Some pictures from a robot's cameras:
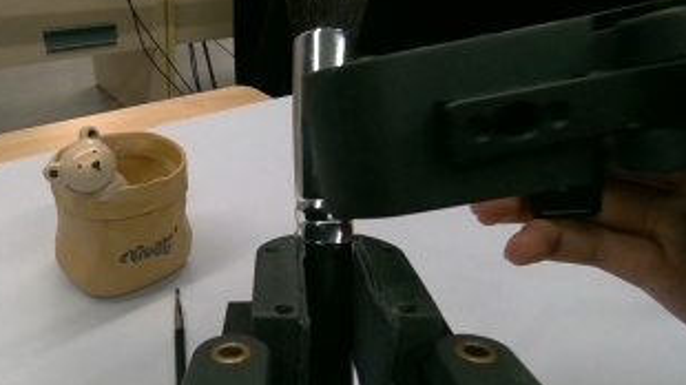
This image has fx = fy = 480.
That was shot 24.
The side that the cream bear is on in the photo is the left.
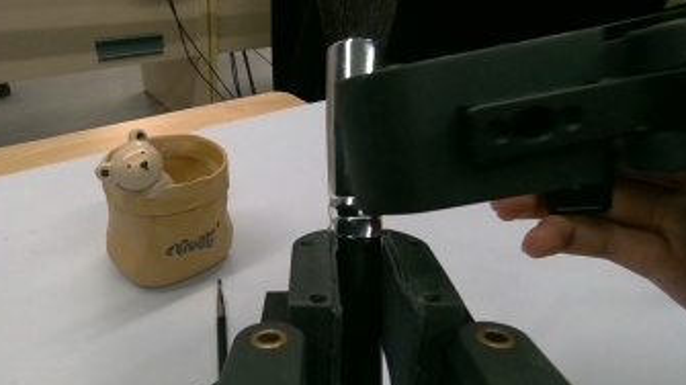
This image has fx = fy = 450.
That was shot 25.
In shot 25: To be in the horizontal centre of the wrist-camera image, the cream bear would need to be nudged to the right.
